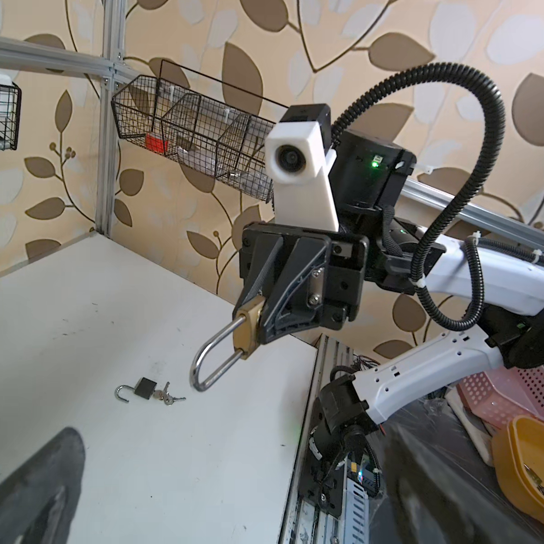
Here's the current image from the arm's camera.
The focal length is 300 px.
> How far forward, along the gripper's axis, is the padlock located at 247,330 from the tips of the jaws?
Approx. 8.0 centimeters.
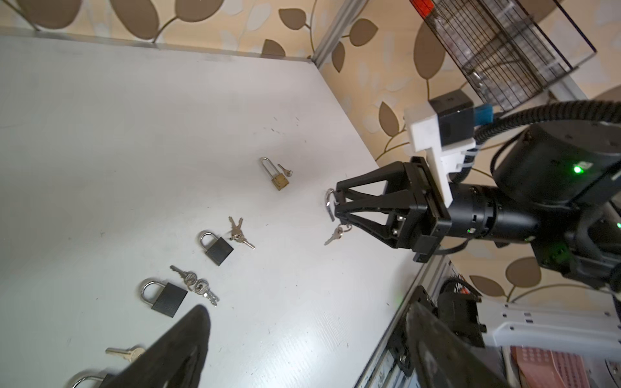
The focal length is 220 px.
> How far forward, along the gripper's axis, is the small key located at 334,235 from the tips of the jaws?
Approx. 32.1 centimeters.
